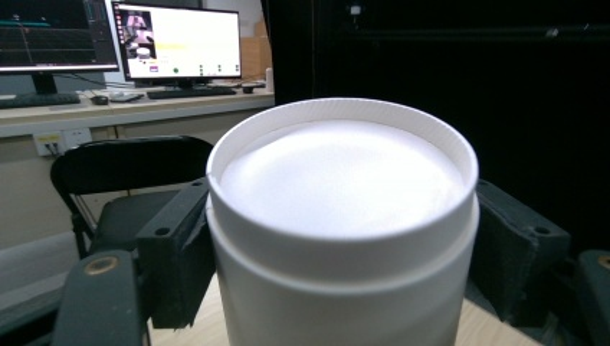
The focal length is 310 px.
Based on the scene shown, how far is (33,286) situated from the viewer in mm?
1299

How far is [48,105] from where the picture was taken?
51.36 inches

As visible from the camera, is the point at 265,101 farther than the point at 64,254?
Yes

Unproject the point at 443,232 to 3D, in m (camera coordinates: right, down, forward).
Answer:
(0.027, 0.012, 0.061)

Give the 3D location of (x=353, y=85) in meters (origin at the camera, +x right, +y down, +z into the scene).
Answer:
(0.218, -0.398, 1.422)

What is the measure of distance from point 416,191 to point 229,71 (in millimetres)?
1909

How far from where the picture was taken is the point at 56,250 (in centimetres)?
131.5

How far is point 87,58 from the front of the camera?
1.483m

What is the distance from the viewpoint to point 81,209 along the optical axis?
957 mm

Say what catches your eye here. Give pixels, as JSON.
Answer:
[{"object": "cup", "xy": [343, 216]}]

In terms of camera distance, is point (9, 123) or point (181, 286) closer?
point (181, 286)

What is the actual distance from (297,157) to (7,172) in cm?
149.6

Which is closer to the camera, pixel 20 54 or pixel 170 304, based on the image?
pixel 170 304

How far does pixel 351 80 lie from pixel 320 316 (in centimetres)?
144.9

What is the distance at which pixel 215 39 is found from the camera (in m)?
1.730

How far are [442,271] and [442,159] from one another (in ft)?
0.111

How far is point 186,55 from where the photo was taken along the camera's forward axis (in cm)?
168.2

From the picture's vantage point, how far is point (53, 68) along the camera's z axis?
1.418m
